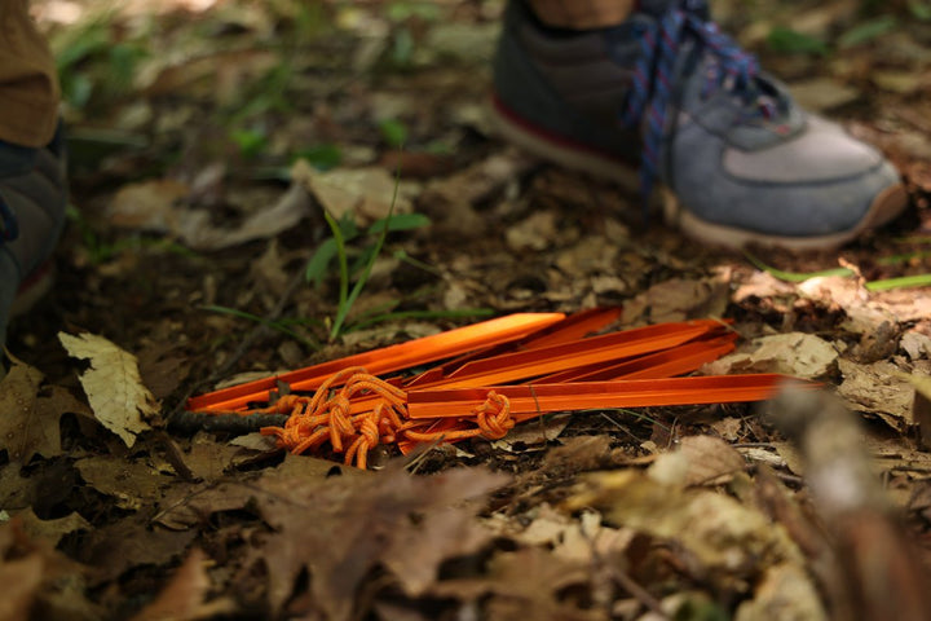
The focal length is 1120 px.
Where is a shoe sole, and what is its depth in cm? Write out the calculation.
Pixel: (666, 197)
Edges: (492, 123), (891, 220)
Size in the image = sqrt((891 - 492)^2 + (220 - 123)^2) = 411 px
True size ≈ 26.2 cm
Depth = focal length * true size / size in the image = 1120 * 26.2 / 411 = 71.4 cm
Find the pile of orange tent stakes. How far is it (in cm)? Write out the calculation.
Pixel: (488, 381)
Edges: (188, 406), (777, 375)
Size in the image = sqrt((777 - 188)^2 + (406 - 375)^2) = 590 px
True size ≈ 27.4 cm
Depth = focal length * true size / size in the image = 1120 * 27.4 / 590 = 52.0 cm
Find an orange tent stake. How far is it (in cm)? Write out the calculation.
Pixel: (596, 395)
Edges: (407, 405), (788, 379)
Size in the image = sqrt((788 - 407)^2 + (405 - 379)^2) = 382 px
True size ≈ 17.0 cm
Depth = focal length * true size / size in the image = 1120 * 17.0 / 382 = 49.8 cm
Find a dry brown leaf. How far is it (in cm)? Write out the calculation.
Pixel: (357, 529)
Edges: (254, 558), (504, 480)
Size in the image = sqrt((504 - 254)^2 + (558 - 480)^2) = 262 px
True size ≈ 9.8 cm
Depth = focal length * true size / size in the image = 1120 * 9.8 / 262 = 41.9 cm
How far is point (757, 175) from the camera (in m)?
0.628
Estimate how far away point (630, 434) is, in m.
0.496
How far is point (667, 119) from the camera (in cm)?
65.4
